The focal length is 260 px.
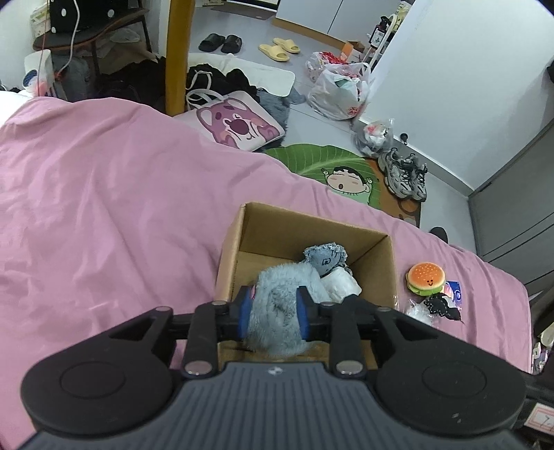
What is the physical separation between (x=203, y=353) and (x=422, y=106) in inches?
50.23

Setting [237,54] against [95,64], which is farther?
[237,54]

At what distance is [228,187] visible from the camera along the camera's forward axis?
303mm

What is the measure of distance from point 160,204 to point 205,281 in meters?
0.10

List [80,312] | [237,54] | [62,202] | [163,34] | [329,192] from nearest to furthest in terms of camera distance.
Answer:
[80,312]
[62,202]
[329,192]
[163,34]
[237,54]

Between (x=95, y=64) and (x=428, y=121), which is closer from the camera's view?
(x=95, y=64)

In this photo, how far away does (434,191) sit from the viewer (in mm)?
1129

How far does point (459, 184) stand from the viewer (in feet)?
3.83

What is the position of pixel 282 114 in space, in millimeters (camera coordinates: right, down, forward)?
(36, -506, 1041)

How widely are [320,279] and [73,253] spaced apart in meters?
0.27

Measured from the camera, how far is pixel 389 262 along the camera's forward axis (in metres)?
0.22

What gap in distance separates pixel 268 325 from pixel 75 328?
196 mm

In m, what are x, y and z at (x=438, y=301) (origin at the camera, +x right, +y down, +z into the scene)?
(0.214, 0.092, 0.276)

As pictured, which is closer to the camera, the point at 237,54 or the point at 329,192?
the point at 329,192

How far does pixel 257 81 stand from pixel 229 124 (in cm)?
48.5

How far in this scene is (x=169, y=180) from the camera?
28.9 centimetres

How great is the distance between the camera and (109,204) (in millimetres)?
257

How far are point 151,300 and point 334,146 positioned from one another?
1007 mm

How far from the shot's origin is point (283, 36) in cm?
151.7

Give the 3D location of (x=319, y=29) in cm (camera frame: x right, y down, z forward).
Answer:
(37.0, -161.7, 157.3)

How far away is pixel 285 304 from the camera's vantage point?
199 millimetres

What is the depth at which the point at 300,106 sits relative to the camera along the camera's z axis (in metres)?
1.12

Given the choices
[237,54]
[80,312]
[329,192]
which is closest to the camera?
[80,312]
